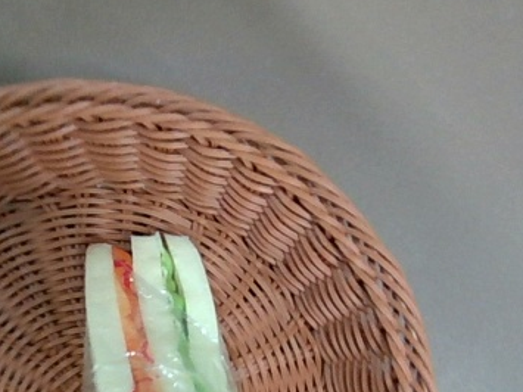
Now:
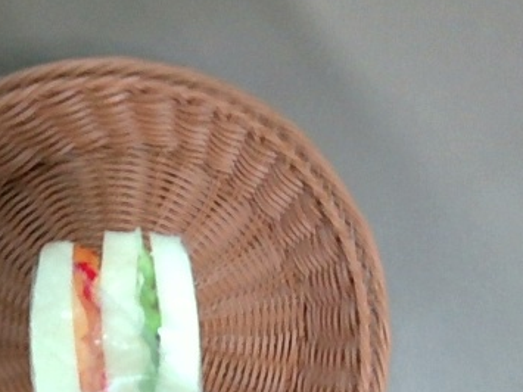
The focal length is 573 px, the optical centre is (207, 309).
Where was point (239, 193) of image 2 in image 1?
[230, 231]
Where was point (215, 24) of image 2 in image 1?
[182, 29]
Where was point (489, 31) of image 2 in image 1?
[510, 11]
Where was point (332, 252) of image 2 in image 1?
[354, 297]
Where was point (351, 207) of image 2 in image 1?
[374, 240]
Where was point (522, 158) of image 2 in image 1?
out of view
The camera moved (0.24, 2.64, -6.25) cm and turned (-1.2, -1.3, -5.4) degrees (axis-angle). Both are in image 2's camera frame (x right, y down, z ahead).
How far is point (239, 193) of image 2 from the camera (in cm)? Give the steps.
In image 1: (230, 231)
Lens distortion: small
Without the rotation = (230, 231) rotated by (1.2, 1.3, 5.4) degrees = (251, 222)
Shift in y = 222 - 193 = 29 px
Pixels from centre = 222 - 309 = -87 px
Depth = (focal length * move down - pixels from centre * move ahead) / shift = (573 * 2.64 - (-87) * (-6.25)) / 29 = (1512.72 - 543.75) / 29 = 968.97 / 29 = 33.4 cm
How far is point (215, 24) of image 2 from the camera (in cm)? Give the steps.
In image 1: (182, 29)
Lens distortion: small
Without the rotation = (182, 29) rotated by (1.2, 1.3, 5.4) degrees = (222, 14)
Shift in y = 14 - 24 = -10 px
Pixels from centre = 14 - 309 = -295 px
Depth = (focal length * move down - pixels from centre * move ahead) / shift = (573 * 2.64 - (-295) * (-6.25)) / (-10) = (1512.72 - 1843.75) / (-10) = -331.03 / (-10) = 33.1 cm
